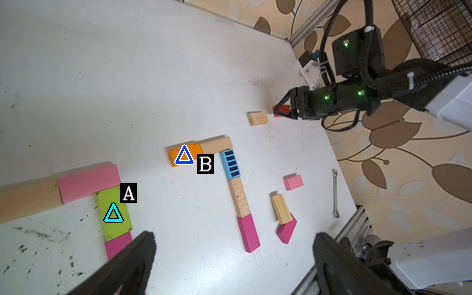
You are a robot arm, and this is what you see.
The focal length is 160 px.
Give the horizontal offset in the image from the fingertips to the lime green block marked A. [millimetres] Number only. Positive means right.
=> -162
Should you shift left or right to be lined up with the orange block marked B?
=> left
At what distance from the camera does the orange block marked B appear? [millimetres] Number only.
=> 296
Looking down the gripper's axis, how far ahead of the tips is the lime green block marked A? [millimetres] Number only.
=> 95
